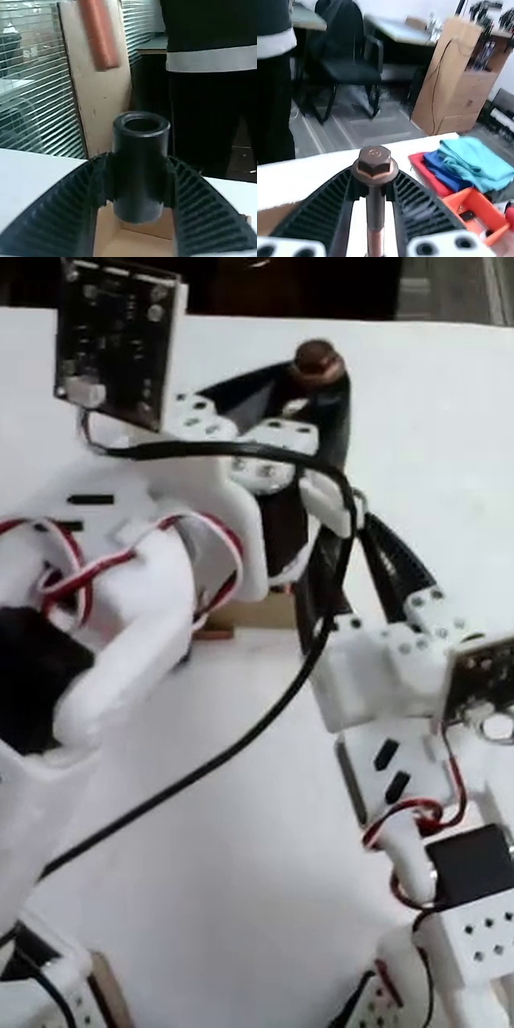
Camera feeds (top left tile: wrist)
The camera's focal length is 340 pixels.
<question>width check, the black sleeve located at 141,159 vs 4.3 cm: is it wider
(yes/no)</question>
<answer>no</answer>
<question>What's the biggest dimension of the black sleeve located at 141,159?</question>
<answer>4.5 cm</answer>
